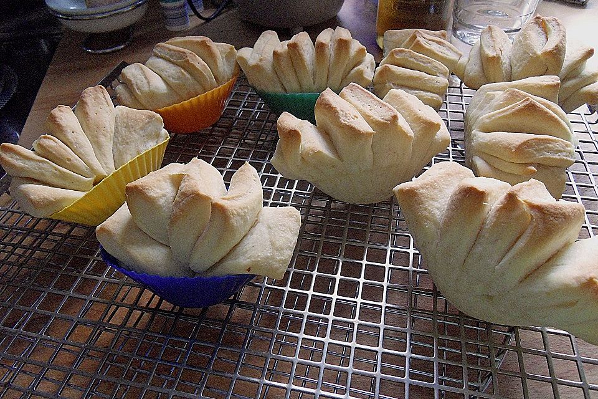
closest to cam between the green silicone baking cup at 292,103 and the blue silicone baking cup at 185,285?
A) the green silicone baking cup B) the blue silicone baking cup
B
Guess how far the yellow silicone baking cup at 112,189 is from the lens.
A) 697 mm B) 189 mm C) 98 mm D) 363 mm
D
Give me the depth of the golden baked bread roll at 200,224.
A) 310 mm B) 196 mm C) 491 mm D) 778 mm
A
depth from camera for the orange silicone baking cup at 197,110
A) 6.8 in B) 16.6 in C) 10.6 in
B
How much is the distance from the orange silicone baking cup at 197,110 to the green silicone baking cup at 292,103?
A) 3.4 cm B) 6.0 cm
B
